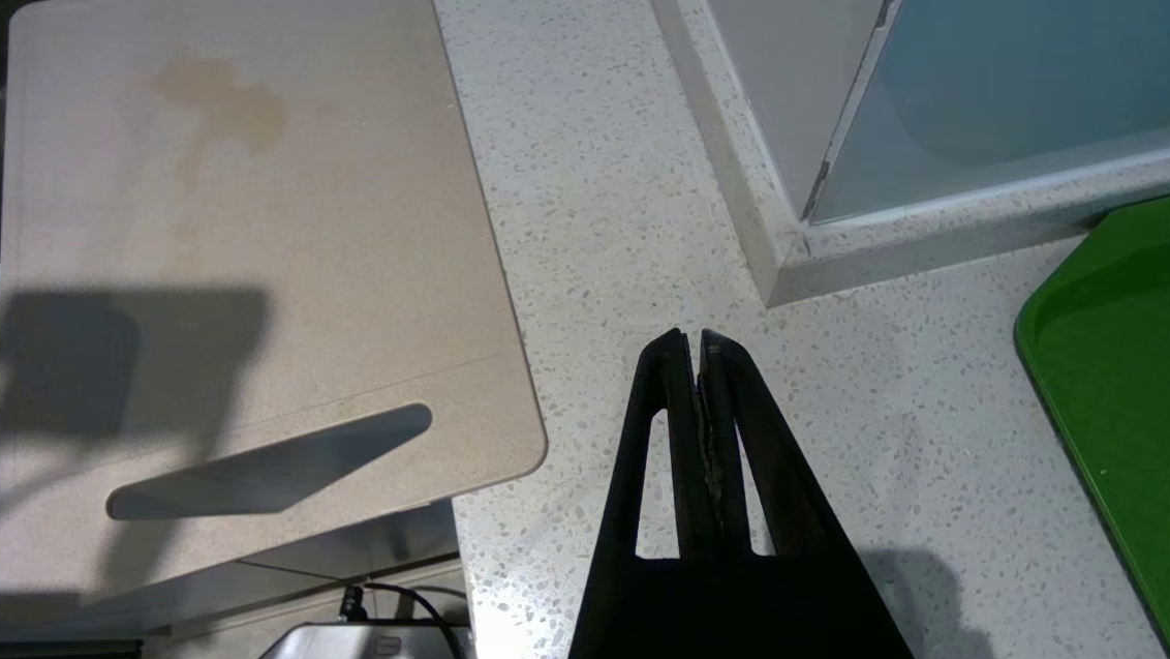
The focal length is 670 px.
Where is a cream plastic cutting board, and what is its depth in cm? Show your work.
Location: (257, 258)
Edges: (0, 304), (511, 304)
Apparent size = 511 − 0 = 511 px
Real size ≈ 27.0 cm
Depth = focal length × real size / apparent size = 670 × 27.0 / 511 = 35.4 cm
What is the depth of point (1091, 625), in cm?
28.3
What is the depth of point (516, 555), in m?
0.301
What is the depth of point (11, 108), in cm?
38.6
